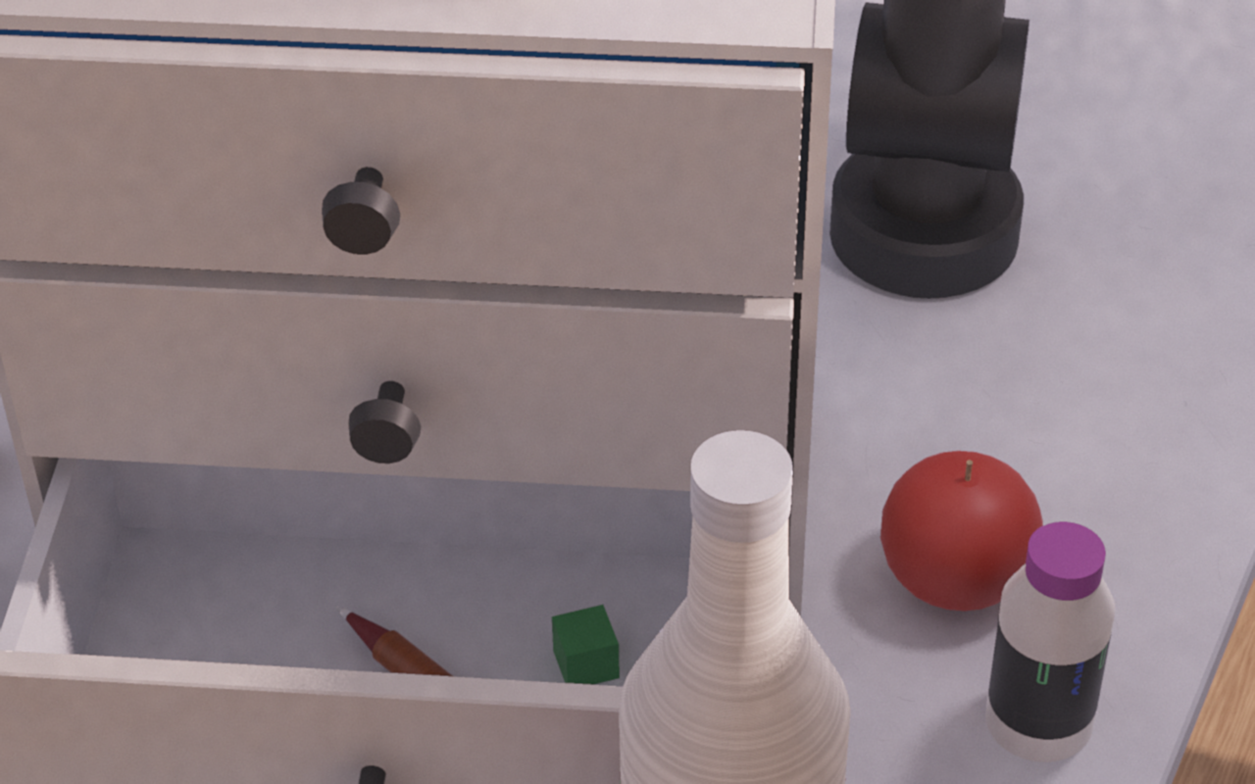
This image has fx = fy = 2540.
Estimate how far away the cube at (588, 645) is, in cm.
103.2
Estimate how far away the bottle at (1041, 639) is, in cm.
99.8
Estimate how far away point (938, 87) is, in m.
1.174
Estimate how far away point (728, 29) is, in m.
0.870
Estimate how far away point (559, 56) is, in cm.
103.0
